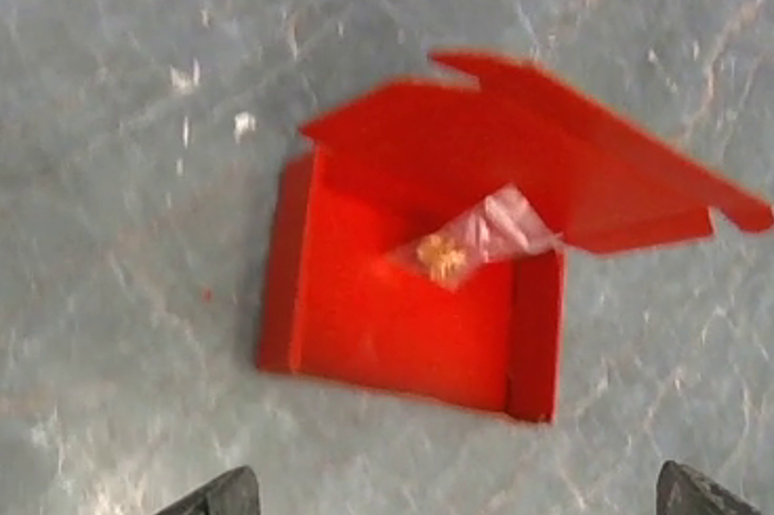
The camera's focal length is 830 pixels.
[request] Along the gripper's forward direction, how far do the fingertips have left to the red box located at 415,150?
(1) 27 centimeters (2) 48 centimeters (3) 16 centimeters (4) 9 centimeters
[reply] (3) 16 centimeters
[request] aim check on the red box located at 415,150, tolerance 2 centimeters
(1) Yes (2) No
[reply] (2) No
